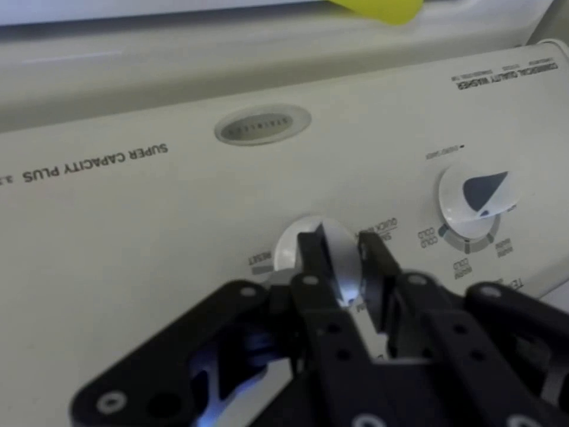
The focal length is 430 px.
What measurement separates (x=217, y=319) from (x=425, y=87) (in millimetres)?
194

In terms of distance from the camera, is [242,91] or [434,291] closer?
[434,291]

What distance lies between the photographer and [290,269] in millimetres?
171

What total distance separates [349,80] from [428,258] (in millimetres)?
98

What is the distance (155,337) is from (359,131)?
0.495ft

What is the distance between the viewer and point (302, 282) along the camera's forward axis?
12.7 cm

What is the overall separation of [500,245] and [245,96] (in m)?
0.16

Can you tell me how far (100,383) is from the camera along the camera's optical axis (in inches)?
3.32

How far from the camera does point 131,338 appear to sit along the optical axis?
0.483ft

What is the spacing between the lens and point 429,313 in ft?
0.35

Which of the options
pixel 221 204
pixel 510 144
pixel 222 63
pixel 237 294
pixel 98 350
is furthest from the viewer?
pixel 510 144

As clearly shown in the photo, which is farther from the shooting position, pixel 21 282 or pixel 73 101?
pixel 73 101

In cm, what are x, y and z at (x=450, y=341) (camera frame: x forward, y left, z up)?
(9.5, -3.5, -2.7)

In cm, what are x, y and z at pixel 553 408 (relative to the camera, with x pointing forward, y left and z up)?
(7.8, -4.6, -3.4)

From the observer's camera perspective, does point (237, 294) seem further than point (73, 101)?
No

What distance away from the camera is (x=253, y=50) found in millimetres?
214

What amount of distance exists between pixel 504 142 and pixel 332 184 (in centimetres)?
12.5

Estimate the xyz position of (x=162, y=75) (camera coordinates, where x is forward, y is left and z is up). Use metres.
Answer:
(0.195, 0.056, 0.063)

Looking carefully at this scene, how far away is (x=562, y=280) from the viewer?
0.27 metres

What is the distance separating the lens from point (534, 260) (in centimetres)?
25.6

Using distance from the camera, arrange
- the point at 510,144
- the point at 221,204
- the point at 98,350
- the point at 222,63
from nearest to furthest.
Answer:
the point at 98,350
the point at 221,204
the point at 222,63
the point at 510,144

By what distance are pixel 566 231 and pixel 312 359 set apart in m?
0.25

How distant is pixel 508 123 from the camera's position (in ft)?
0.88
